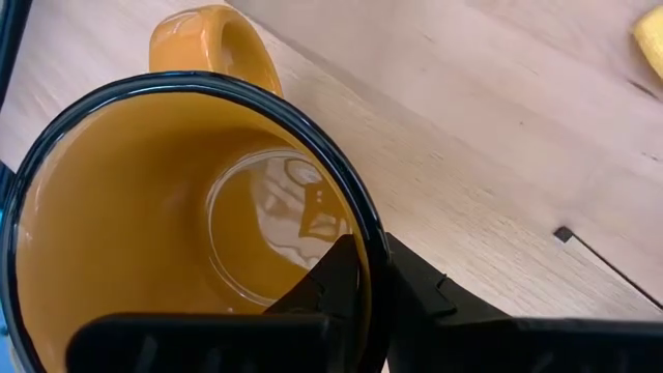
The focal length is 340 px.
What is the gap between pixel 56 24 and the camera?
1.440ft

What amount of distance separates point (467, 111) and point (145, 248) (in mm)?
264

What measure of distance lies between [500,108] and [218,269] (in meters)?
0.256

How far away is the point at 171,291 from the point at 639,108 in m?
0.333

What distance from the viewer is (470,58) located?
0.284 metres

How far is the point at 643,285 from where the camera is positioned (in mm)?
263

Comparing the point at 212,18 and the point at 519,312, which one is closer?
the point at 212,18

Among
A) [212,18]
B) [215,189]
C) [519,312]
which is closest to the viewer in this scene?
[212,18]

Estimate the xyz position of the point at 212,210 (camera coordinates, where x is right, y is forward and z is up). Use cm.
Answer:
(-5.4, 14.8, -0.9)

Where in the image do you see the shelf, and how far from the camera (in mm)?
(487, 145), 288 mm

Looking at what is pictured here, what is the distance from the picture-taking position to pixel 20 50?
468 mm

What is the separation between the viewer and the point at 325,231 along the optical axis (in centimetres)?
13.8

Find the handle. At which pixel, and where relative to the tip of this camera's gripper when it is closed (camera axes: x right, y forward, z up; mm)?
[212,41], offset (-51, 3, 69)

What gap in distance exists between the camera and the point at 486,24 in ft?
0.907

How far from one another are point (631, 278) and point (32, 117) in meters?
0.725

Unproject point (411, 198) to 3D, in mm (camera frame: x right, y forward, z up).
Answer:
(73, 315, -8)

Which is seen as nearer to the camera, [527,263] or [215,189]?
[215,189]

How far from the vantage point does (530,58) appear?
0.269m

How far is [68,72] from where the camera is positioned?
44.3 centimetres
